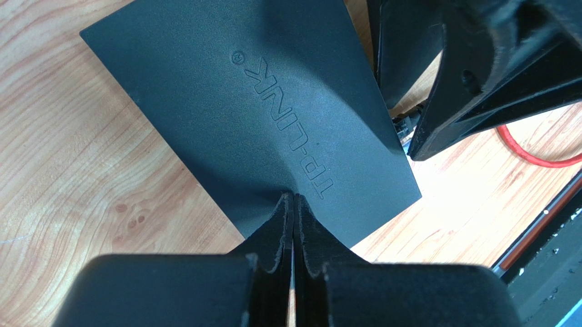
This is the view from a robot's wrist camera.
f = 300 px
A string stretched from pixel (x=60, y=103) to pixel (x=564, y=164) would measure 34.6 cm.
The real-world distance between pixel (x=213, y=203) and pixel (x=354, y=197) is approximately 8.0 cm.
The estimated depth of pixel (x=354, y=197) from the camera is 16.5 cm.
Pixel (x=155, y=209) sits 15.9 cm from the camera.
